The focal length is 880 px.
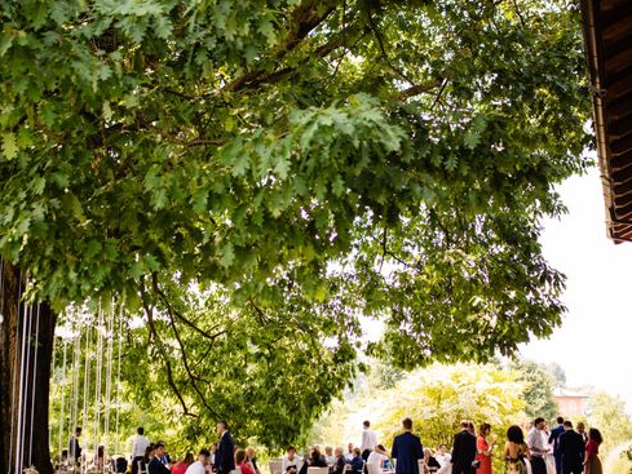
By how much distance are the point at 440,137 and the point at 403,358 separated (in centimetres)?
858

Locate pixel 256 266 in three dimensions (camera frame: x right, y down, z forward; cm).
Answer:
(-51, 25, 744)

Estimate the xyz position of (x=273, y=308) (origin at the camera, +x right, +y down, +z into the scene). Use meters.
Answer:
(-0.86, 1.43, 17.50)

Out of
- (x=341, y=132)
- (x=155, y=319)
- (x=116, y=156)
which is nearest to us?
(x=341, y=132)

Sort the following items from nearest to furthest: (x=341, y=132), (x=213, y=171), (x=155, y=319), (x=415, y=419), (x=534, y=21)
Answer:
(x=341, y=132) → (x=213, y=171) → (x=534, y=21) → (x=155, y=319) → (x=415, y=419)

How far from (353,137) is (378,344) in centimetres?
1144

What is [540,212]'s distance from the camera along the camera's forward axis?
16.2 metres

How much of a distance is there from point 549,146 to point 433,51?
6.51ft

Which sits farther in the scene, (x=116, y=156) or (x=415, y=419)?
(x=415, y=419)

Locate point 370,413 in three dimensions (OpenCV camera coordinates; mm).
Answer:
(2067, 6747, 33267)

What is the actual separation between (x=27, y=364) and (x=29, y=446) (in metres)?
1.34

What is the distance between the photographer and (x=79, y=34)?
6.63 meters

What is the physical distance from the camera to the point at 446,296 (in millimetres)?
15901

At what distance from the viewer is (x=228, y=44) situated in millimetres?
7238

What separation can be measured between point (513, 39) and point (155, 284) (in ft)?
17.9

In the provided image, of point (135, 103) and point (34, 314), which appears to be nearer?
point (135, 103)

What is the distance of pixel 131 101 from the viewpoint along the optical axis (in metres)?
6.96

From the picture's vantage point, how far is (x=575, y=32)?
1207cm

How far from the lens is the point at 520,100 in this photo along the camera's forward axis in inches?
413

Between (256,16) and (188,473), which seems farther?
(188,473)

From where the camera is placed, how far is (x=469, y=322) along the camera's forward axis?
612 inches

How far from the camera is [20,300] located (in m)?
12.9

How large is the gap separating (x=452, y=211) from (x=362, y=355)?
4.35m
